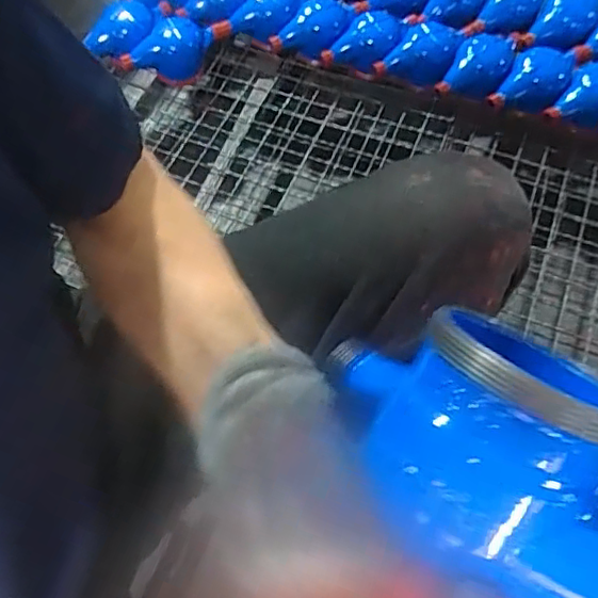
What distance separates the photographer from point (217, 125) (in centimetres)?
94.2

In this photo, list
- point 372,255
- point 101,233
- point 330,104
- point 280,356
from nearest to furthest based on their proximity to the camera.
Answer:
point 280,356 → point 101,233 → point 372,255 → point 330,104

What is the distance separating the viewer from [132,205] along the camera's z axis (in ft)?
1.212

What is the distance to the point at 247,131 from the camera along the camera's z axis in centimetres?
93.2

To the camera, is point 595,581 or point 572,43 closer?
point 595,581

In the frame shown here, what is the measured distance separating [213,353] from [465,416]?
0.167 meters

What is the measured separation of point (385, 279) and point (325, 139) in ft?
1.814

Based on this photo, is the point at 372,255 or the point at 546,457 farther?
the point at 372,255

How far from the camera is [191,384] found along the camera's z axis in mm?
346

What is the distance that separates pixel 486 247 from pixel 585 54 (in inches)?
25.30

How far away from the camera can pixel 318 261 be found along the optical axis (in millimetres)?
437

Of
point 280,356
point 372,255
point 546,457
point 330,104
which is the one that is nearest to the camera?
point 546,457

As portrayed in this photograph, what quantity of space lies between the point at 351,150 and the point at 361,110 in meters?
0.097

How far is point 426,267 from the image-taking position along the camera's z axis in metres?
0.415

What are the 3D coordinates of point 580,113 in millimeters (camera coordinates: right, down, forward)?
(390, -257, 856)

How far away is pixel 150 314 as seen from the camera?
358 millimetres

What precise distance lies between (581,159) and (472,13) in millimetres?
289

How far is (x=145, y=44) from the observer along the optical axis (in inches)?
36.34

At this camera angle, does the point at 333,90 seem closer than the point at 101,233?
No

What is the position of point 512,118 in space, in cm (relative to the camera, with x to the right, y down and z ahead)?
(30.8, -26.1, 89.2)

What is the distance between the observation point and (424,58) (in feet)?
2.961

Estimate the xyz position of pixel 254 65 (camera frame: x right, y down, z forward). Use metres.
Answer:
(-0.074, -0.388, 1.012)

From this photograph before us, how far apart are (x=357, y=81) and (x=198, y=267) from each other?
68.3 cm
